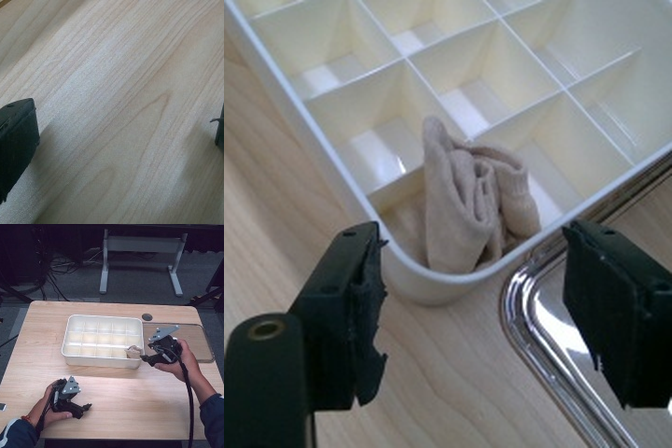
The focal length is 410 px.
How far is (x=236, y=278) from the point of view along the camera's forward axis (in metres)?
0.203

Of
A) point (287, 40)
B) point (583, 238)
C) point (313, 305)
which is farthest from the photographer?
point (287, 40)

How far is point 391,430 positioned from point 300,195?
129 millimetres

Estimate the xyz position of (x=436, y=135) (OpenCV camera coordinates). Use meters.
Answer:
(-0.005, -0.038, 0.175)

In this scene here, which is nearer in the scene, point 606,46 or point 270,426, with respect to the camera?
point 270,426

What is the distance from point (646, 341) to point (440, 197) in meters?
0.111

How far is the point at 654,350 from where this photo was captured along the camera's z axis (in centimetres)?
7.2

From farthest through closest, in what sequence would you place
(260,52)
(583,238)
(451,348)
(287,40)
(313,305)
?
(287,40), (451,348), (260,52), (583,238), (313,305)

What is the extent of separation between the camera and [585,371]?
8.30 inches

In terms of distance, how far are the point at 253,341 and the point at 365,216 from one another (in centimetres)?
9.5

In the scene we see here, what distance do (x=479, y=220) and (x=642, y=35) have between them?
6.24 inches

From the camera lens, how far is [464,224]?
0.541ft

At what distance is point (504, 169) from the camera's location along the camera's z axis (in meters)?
0.179

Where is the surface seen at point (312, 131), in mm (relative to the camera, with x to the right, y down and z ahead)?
(-53, -36, 158)

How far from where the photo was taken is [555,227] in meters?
0.155

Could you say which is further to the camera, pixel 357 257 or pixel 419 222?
pixel 419 222

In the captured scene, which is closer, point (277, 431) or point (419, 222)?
point (277, 431)

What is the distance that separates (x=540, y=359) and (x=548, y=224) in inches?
2.99

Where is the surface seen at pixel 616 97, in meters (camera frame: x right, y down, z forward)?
(0.108, -0.081, 0.265)

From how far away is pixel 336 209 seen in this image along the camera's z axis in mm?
225

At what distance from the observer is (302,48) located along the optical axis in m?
0.237

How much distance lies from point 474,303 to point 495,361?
0.031 m

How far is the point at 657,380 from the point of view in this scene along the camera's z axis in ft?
0.242
